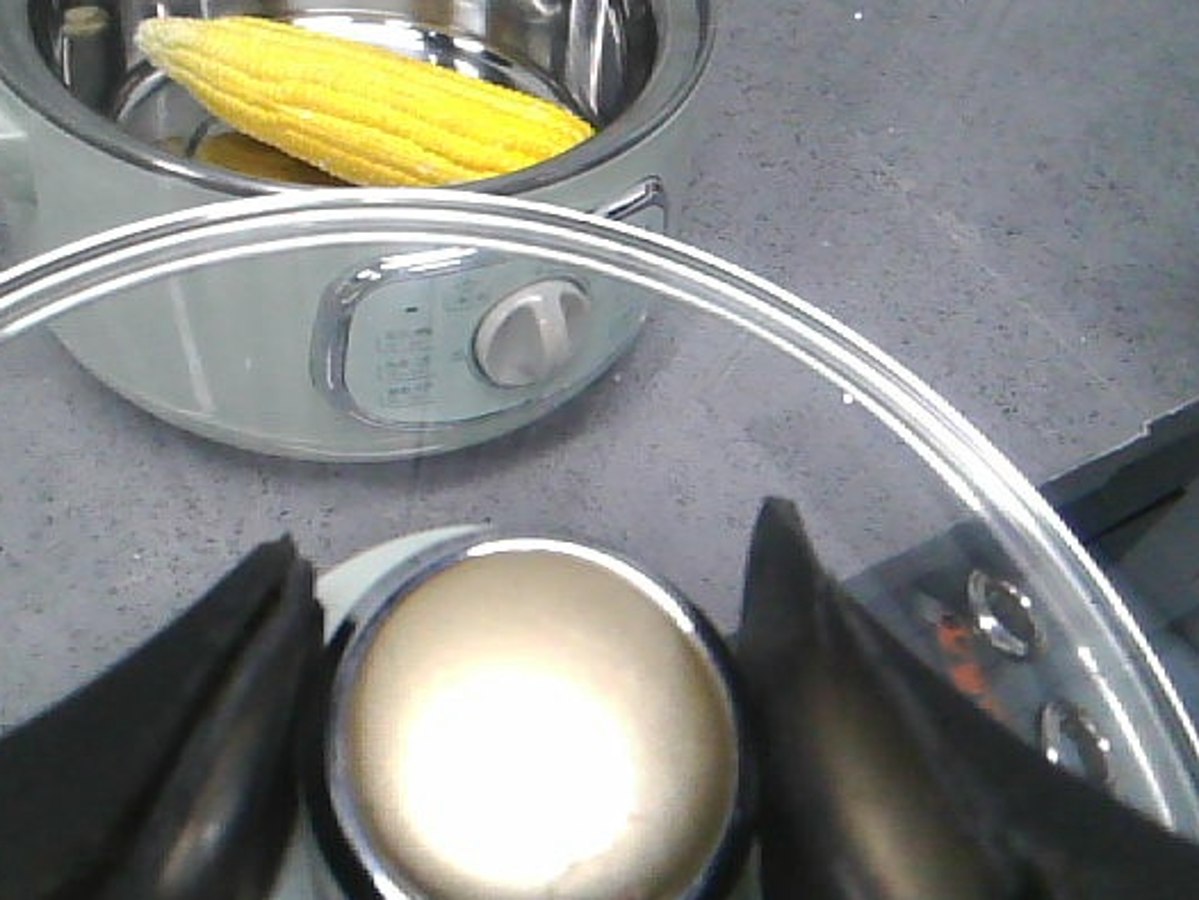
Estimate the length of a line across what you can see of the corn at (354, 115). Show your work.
Physical size ≈ 4.8 cm
Endpoints: (335, 175), (376, 47)
Size in pixels = √((376 − 335)² + (175 − 47)²) = 134 px
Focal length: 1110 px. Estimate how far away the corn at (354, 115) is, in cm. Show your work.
Depth = focal length × physical size / size in pixels = 1110 × 4.8 / 134 = 39.8 cm
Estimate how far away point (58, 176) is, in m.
0.313
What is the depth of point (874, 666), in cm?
9.0
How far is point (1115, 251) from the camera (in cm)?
53.3
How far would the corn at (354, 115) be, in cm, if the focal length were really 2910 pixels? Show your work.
Depth = focal length × physical size / size in pixels = 2910 × 4.8 / 134 = 104.2 cm
